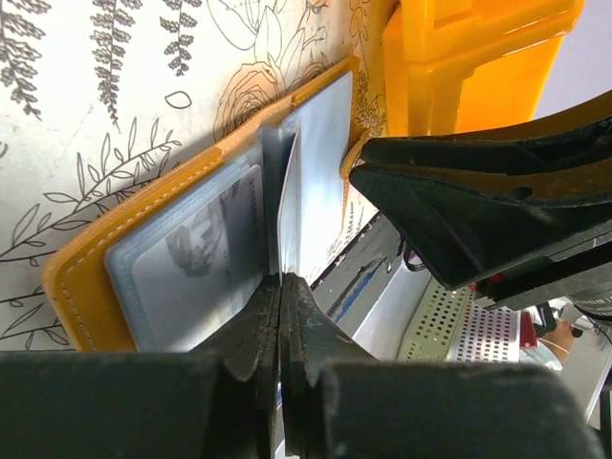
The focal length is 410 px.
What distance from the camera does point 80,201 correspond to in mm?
90

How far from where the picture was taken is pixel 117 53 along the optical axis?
86 millimetres

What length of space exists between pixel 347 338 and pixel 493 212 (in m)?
0.124

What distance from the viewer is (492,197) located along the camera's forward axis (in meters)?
0.172

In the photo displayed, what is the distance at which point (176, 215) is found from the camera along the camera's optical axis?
0.340 feet

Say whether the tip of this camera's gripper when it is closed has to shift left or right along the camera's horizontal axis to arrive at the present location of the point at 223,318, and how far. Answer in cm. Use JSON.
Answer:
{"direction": "left", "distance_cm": 2.0}

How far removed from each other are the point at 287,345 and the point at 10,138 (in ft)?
0.213

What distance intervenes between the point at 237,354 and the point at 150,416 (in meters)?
0.047

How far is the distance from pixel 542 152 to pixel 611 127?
26 millimetres

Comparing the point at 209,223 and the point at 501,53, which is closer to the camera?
the point at 209,223

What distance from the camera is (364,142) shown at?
0.730ft

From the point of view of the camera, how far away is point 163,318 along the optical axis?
110mm

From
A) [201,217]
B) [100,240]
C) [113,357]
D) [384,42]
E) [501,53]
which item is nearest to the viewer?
[113,357]

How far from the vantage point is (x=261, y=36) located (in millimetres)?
127

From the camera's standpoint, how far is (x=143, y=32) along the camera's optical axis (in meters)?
0.090

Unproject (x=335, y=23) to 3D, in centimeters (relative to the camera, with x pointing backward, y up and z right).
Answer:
(-16.5, 8.2, 1.1)

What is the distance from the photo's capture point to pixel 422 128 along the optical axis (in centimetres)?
21.6

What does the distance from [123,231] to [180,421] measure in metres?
0.074

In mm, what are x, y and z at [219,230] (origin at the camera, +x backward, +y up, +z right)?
(-124, 0, -26)

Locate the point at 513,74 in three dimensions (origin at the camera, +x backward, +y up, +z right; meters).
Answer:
(-0.289, 0.107, 0.144)

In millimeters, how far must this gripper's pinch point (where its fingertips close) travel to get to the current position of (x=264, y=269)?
16

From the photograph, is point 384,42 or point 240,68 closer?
point 240,68

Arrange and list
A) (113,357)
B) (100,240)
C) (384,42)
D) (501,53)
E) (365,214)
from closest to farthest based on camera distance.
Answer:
(113,357)
(100,240)
(501,53)
(384,42)
(365,214)

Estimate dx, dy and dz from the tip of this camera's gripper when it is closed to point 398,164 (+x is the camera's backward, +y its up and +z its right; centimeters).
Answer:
(-5.1, 5.1, 5.3)

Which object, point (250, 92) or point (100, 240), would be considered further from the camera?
point (250, 92)

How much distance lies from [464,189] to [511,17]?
6.9 cm

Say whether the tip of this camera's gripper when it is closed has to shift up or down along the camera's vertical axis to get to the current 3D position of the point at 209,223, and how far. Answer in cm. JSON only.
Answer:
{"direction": "up", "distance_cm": 2.2}
